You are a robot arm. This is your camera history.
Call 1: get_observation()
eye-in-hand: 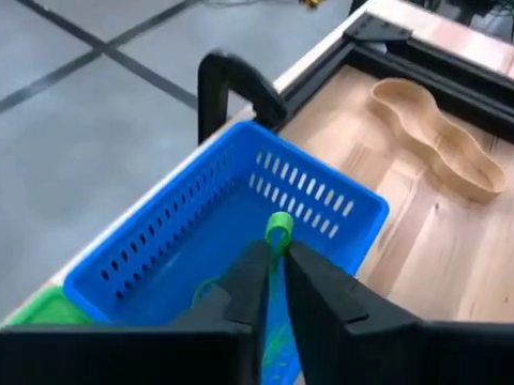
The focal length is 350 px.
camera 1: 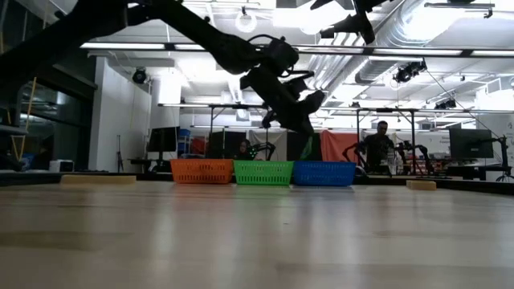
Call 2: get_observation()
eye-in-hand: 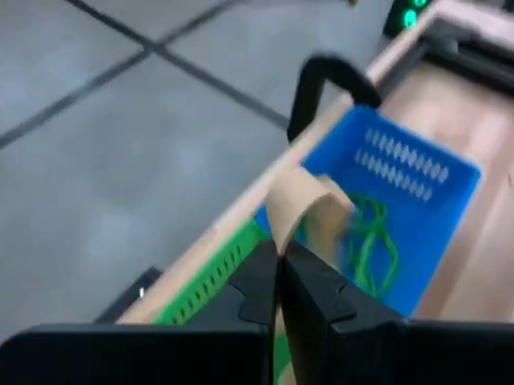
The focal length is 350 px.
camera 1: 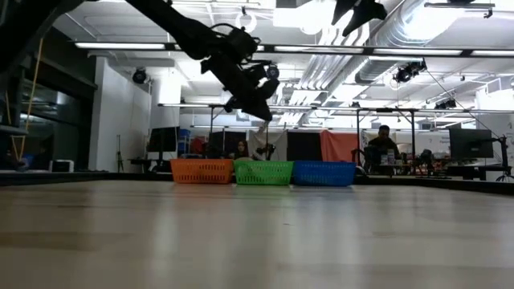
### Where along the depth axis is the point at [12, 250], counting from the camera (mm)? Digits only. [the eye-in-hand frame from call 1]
1083

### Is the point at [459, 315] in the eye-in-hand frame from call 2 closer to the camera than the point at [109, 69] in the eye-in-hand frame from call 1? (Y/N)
Y

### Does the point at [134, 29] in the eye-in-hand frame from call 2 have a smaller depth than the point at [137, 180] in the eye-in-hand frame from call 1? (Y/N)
N

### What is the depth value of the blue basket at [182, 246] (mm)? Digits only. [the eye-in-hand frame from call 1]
234

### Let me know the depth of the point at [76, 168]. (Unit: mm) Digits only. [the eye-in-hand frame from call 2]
1362

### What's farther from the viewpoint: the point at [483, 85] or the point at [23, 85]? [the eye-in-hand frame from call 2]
point at [23, 85]

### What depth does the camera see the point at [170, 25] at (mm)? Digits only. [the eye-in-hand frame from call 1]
1884

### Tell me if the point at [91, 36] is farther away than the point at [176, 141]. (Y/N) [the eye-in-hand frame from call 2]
Y

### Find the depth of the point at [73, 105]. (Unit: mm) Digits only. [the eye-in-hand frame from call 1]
1468

